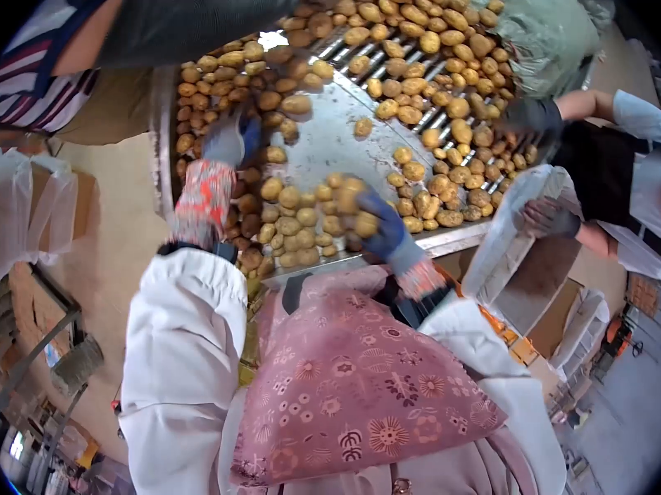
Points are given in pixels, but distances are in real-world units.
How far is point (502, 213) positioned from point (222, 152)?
1.979ft

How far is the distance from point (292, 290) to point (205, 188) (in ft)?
0.746

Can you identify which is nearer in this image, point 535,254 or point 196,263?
point 196,263

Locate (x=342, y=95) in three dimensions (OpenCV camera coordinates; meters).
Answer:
(0.024, -0.311, 0.451)

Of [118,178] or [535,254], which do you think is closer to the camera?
[535,254]

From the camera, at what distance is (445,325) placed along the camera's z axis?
34.6 cm

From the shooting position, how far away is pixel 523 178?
0.499 m

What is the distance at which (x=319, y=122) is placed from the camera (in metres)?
0.470

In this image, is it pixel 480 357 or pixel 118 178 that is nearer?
pixel 480 357

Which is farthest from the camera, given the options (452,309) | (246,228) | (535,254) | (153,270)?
(535,254)

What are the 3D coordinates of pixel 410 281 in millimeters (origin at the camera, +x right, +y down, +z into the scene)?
(127, 53, 386)

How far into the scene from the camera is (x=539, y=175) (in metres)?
0.478

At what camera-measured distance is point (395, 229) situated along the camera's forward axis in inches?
15.08

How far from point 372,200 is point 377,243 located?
73 mm

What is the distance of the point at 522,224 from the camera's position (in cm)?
49.8

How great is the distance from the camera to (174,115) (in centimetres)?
38.8

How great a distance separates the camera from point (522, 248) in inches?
19.00

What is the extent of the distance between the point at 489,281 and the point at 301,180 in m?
0.495

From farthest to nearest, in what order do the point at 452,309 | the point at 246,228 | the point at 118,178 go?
the point at 118,178
the point at 246,228
the point at 452,309

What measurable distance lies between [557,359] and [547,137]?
0.986 m

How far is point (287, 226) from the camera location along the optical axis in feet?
1.657

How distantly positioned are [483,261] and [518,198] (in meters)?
0.190

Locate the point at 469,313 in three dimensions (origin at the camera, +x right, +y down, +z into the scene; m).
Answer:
(0.220, 0.101, 0.348)
